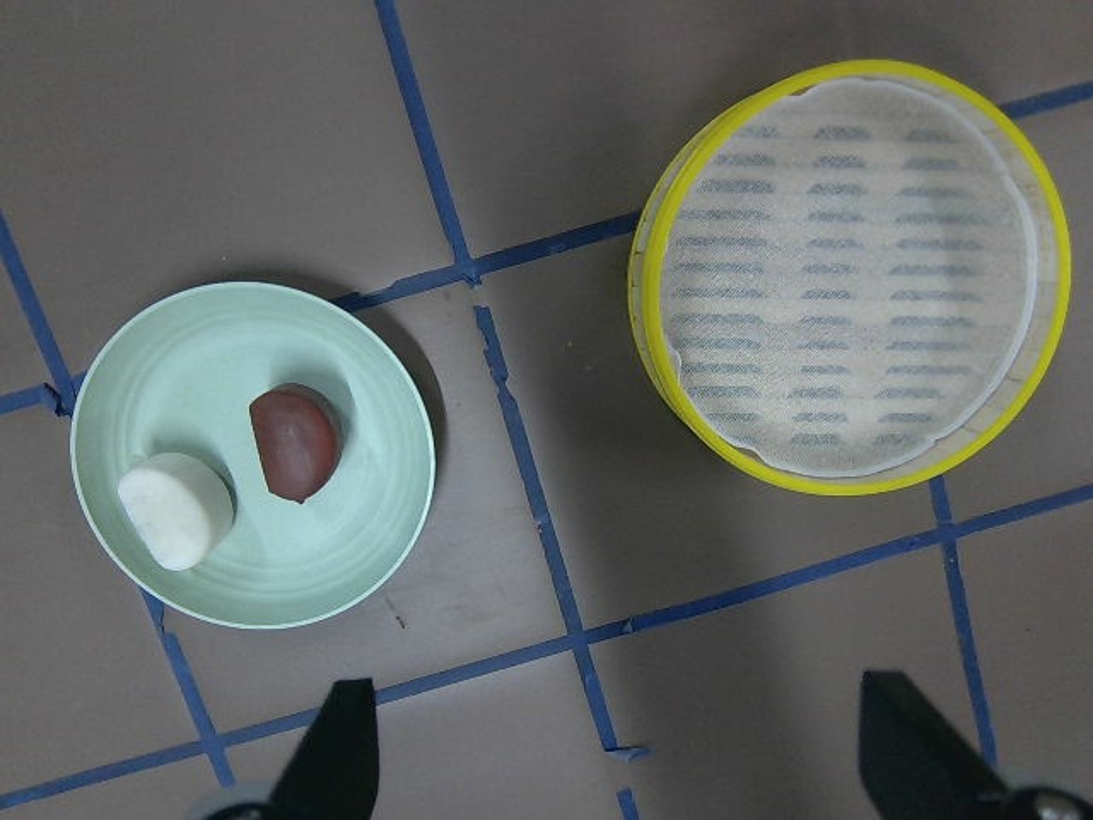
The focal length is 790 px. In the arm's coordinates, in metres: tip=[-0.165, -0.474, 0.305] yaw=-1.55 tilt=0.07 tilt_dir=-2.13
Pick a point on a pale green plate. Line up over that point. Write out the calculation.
Pale green plate: pixel (176, 380)
Spot straight below the gripper: (545, 430)
Gap right in the picture ≈ -0.211 m
Gap up in the picture ≈ 0.036 m
Picture right, in the arm's axes = (cos(yaw), sin(yaw)) = (cos(-1.55), sin(-1.55)) = (0.021, -1.000)
Picture up, in the arm's axes = (-sin(yaw), cos(yaw)) = (1.000, 0.021)
Move = gap right × picture right + gap up × picture up = -0.211 × (0.021, -1.000) + 0.036 × (1.000, 0.021) = (0.032, 0.212) m
Goal = tip + move = (-0.165, -0.474) + (0.032, 0.212) = (-0.133, -0.262) m
Distance to move = √(0.032² + 0.212²) = 0.214 m
Lined up before the move (within 0.02 m)? 0.214 ≥ 0.02, so no
